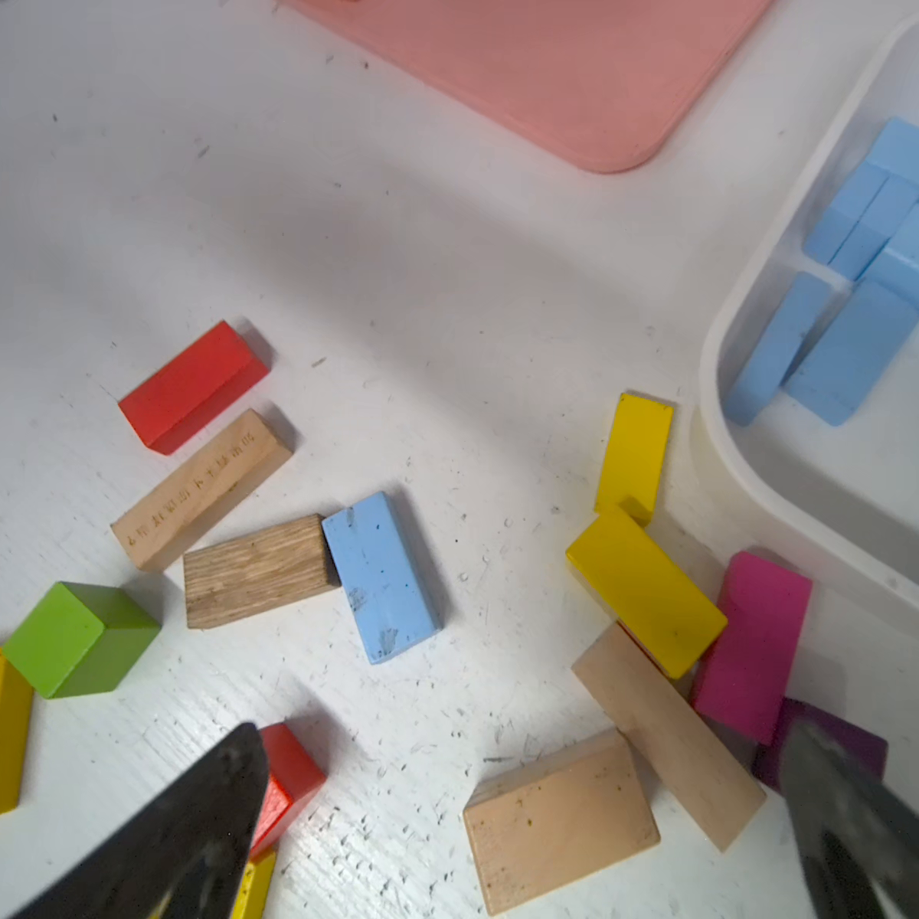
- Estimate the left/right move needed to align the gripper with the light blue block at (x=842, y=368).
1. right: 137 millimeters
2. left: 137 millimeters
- 1
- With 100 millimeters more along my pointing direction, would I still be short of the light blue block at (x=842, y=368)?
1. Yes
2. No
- 1
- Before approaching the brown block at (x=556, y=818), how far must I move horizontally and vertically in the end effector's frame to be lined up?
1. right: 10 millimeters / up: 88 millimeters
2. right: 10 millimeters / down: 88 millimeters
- 2
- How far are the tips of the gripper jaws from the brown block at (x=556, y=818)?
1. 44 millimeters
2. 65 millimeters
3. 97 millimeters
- 3
